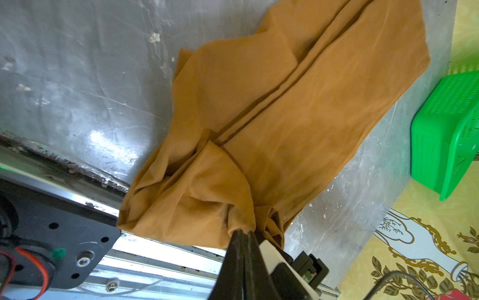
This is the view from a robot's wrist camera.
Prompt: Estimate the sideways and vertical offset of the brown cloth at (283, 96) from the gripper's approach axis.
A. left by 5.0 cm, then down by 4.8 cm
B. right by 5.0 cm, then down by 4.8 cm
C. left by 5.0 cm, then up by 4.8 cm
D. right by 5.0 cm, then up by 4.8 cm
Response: D

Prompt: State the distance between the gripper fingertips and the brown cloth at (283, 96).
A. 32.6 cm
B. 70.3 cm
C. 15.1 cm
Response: C

